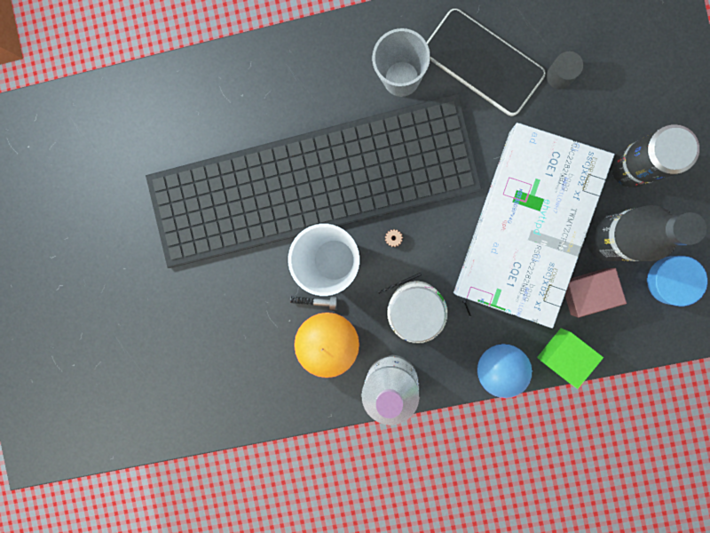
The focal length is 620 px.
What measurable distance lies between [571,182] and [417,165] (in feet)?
0.627

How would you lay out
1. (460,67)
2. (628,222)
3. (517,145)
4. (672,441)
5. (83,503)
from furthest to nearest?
(83,503) → (672,441) → (460,67) → (517,145) → (628,222)

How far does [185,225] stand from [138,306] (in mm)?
135

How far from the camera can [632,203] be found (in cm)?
80.5

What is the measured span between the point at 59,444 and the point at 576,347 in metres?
0.711

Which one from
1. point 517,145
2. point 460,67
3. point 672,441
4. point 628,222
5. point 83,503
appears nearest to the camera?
point 628,222

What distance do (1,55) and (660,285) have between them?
1.541 m

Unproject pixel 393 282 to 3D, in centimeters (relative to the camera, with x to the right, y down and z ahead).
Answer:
(5.2, 2.2, 83.2)

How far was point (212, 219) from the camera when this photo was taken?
835 millimetres

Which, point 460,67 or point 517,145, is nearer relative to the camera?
point 517,145

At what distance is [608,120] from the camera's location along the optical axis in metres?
0.807

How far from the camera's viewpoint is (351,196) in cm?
81.9

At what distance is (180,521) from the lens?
1537mm

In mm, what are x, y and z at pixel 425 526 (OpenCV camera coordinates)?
(168, 619, 1486)

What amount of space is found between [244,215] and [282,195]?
5.8 cm

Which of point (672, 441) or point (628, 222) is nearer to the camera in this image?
point (628, 222)

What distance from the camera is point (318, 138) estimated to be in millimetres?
822

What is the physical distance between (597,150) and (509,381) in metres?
0.298

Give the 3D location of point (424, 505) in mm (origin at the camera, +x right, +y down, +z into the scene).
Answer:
(166, 568, 1486)

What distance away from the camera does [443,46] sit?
32.14 inches

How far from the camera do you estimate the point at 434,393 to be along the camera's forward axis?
829mm

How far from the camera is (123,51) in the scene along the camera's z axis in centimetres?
154.1
